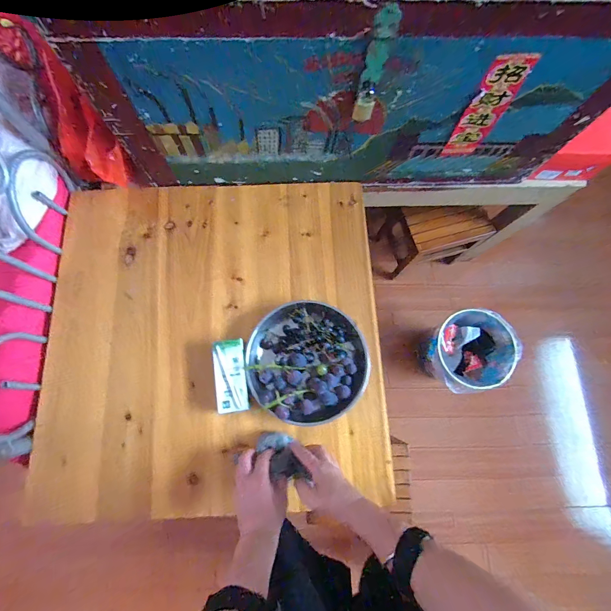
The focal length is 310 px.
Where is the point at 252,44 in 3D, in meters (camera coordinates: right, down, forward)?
(-0.073, -0.359, 0.427)

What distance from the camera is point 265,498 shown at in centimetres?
48.0

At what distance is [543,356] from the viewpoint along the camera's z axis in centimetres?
117.4

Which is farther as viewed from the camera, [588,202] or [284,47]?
[588,202]

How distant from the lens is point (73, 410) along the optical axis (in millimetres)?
571

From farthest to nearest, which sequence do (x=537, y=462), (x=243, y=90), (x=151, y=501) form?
1. (x=537, y=462)
2. (x=151, y=501)
3. (x=243, y=90)

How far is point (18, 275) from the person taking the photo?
61.9 cm

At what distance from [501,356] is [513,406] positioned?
18.68 inches

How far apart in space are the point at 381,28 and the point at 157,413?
706mm

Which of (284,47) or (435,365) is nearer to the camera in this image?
(284,47)

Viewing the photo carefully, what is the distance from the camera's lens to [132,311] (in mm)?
627

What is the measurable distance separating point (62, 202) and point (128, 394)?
0.455m

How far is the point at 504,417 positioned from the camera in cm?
129.3

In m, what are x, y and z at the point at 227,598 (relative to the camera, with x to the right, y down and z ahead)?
(-0.094, 0.354, 0.370)

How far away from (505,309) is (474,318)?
0.915 feet

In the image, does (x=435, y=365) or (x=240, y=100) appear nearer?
(x=240, y=100)

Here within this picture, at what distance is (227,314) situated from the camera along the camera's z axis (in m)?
0.627

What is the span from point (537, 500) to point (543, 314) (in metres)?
0.713

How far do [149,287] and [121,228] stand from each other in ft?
0.505

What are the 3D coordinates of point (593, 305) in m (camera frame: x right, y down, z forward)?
(0.847, 0.000, 0.925)

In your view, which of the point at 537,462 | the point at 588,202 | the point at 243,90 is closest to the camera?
the point at 243,90

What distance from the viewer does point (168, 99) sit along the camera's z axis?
49.4cm

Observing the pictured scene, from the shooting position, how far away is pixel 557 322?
105.5cm
